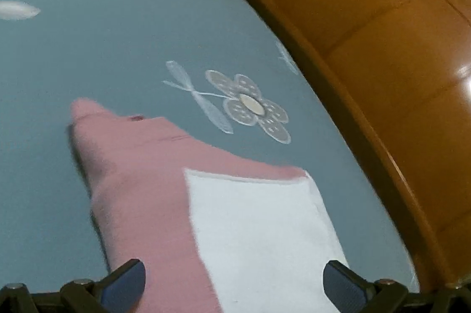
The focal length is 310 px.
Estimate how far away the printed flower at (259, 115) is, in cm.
50.1
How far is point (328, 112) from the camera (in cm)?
73.8
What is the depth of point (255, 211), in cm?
26.8
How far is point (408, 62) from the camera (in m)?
0.614
